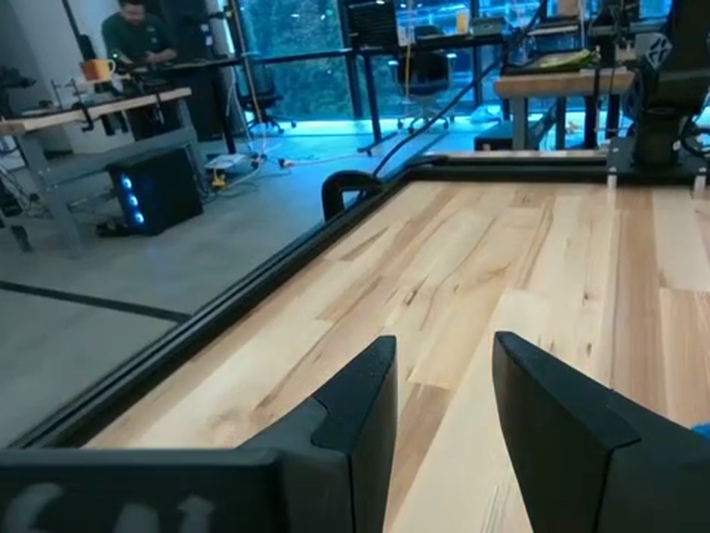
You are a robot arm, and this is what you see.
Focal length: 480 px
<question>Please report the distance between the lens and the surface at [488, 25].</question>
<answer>It's roughly 3.33 meters from the lens.</answer>
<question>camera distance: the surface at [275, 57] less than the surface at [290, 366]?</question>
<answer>No.</answer>
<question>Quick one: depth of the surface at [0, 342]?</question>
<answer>About 2.22 meters.</answer>
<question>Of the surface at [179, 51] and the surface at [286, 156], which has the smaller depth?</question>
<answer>Going with the surface at [179, 51].</answer>
